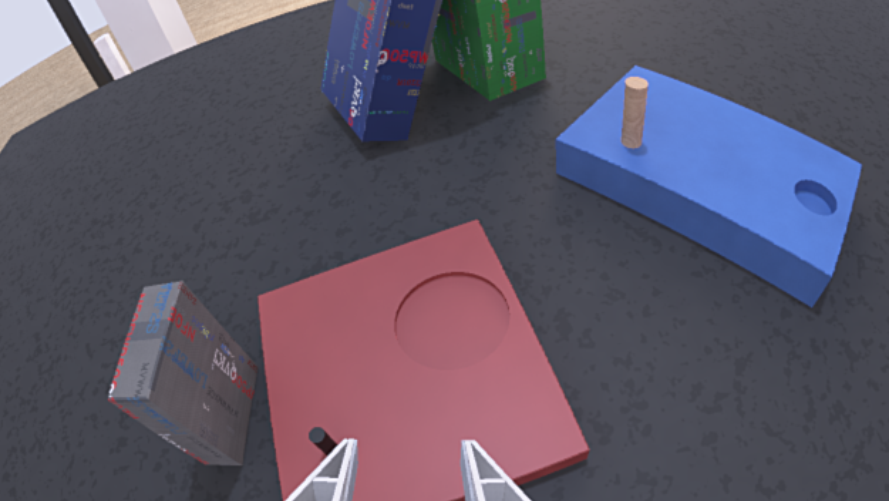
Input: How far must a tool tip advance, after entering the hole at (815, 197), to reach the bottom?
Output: 0.01 m
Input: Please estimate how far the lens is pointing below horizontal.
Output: 48 deg
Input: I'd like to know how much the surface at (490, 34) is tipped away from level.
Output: 90 deg
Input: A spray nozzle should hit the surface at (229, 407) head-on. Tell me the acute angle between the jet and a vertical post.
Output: 90 deg
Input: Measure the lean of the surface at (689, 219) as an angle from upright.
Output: 0 deg
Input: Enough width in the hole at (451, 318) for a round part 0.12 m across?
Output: no
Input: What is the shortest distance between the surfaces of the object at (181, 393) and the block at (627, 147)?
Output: 0.21 m
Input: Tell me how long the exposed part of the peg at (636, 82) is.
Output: 0.04 m
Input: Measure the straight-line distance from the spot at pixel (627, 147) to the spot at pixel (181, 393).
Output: 0.26 m
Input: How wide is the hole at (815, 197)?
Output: 0.03 m
